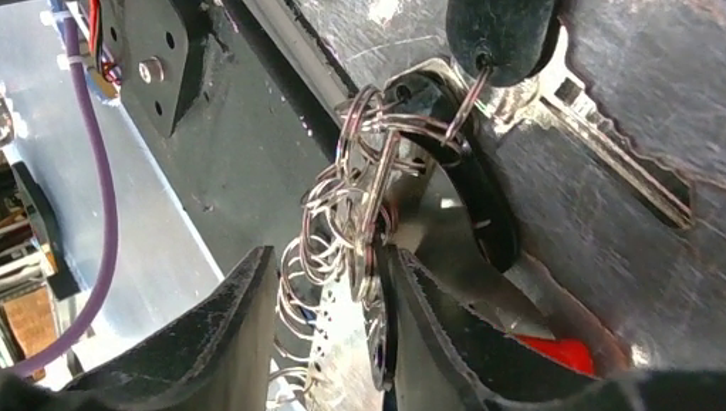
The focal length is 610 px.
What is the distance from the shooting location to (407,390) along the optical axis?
12.4cm

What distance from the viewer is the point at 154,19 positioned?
209 millimetres

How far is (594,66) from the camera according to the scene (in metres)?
0.104

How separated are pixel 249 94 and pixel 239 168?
3.2 centimetres

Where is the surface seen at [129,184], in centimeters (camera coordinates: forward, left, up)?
(33.8, 13.1, 1.2)

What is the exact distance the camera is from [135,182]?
331 mm

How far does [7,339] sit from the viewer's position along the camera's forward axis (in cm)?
312.8

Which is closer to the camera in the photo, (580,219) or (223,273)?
(580,219)

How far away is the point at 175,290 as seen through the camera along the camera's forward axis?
346 mm

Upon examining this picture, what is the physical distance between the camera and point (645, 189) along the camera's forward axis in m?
0.106

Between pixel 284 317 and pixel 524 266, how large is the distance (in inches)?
4.42

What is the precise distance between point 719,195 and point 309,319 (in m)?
0.143

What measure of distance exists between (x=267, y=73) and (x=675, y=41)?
0.120 metres

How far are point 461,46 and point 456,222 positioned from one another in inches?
1.47

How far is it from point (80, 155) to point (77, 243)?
16.9 centimetres

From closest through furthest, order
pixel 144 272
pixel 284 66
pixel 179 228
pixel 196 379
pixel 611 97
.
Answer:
1. pixel 196 379
2. pixel 611 97
3. pixel 284 66
4. pixel 179 228
5. pixel 144 272

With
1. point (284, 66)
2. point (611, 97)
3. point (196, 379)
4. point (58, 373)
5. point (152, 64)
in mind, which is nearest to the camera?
point (196, 379)

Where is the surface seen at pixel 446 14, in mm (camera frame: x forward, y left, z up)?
(124, -17, 39)

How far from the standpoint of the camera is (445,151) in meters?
0.131

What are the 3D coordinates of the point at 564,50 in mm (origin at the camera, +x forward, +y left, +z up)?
(107, -35, 27)

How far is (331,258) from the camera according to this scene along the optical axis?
178mm

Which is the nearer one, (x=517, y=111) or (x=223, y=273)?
(x=517, y=111)

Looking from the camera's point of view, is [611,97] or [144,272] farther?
[144,272]
